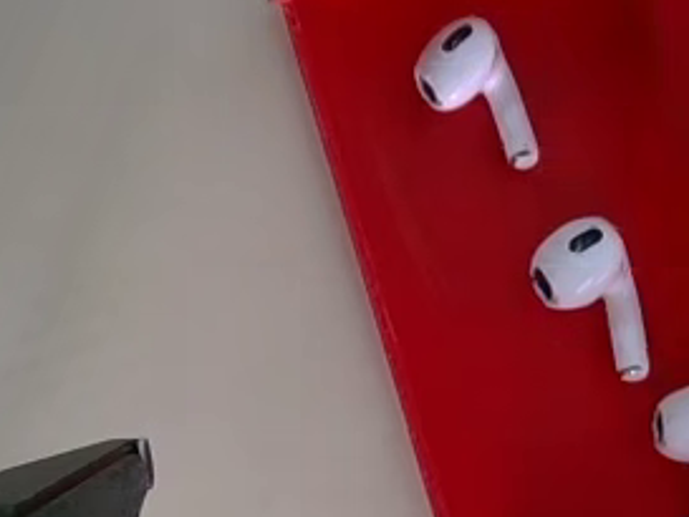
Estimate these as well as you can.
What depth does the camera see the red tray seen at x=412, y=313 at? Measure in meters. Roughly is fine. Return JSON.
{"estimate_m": 0.23}

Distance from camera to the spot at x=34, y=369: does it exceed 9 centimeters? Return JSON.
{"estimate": true}

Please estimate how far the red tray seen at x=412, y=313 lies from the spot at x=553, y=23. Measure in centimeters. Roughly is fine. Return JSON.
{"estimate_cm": 9}

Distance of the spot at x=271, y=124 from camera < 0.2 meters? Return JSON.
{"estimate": false}

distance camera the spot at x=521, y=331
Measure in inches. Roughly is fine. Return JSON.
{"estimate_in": 9}

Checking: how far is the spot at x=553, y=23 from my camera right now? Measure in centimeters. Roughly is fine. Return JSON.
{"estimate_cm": 26}

